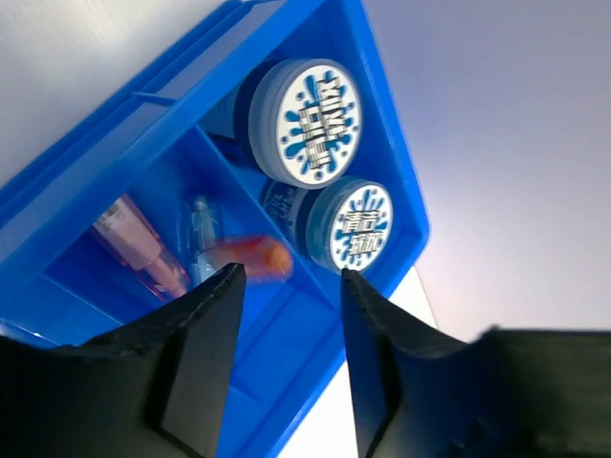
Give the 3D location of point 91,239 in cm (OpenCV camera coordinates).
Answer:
(-11.3, 0.4, 19.5)

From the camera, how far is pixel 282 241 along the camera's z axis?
8.67 inches

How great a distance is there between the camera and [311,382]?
24.6 centimetres

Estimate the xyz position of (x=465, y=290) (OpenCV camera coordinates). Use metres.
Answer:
(0.186, 0.068, 0.435)

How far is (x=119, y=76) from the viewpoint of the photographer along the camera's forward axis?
0.183 m

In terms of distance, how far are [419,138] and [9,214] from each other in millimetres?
261

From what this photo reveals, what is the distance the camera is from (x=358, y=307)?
3.92 inches

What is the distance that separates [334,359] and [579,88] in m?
0.209

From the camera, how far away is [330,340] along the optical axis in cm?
26.0

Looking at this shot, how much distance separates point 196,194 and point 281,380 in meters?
0.137

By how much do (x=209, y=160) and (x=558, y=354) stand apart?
6.84 inches

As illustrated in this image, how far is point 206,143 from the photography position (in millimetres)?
168

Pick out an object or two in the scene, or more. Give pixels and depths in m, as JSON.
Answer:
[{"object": "light-blue stick", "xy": [203, 244], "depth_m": 0.231}, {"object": "pink stick", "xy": [138, 244], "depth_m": 0.199}, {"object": "orange stick", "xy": [253, 256], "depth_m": 0.197}]

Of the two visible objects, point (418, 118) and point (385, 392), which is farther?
point (418, 118)

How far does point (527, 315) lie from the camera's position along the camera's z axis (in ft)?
1.280

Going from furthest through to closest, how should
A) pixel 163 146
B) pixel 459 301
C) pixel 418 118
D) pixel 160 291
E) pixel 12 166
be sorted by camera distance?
pixel 459 301, pixel 418 118, pixel 160 291, pixel 12 166, pixel 163 146

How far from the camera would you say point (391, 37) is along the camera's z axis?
23.6 centimetres

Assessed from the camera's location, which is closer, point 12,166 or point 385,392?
point 385,392
